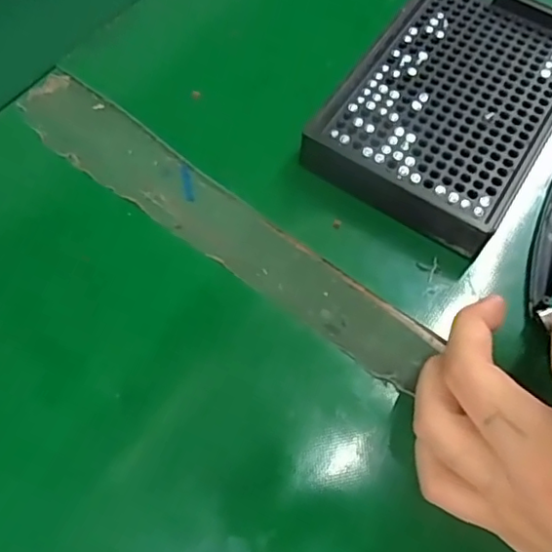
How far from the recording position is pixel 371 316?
249 mm

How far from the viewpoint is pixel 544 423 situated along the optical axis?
0.609 ft

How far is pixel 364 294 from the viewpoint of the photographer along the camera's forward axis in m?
0.254

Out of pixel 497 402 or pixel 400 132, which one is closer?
pixel 497 402

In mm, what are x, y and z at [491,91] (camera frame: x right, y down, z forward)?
(102, -88, 282)

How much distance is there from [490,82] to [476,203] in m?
0.070

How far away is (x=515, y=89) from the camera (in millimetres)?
282

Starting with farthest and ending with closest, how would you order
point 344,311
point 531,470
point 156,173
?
point 156,173 → point 344,311 → point 531,470

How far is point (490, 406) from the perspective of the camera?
189 mm

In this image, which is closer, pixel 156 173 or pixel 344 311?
pixel 344 311

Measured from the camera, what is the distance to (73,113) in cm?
28.5

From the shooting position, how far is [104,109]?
28.7 cm

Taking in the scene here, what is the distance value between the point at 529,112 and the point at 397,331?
12.4 centimetres

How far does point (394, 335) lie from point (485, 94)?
127 mm

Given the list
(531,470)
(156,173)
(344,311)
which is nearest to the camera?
(531,470)

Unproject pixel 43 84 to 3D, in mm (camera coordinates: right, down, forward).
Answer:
(-116, -96, 292)

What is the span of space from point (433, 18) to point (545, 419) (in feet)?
0.685

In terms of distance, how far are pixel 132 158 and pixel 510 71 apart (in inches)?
7.36

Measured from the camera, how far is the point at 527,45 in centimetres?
29.5

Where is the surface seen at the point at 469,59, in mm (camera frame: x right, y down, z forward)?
(95, -107, 290)

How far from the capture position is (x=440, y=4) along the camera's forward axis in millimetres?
304

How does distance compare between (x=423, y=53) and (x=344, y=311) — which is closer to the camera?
(x=344, y=311)

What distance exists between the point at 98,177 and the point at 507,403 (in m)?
0.193
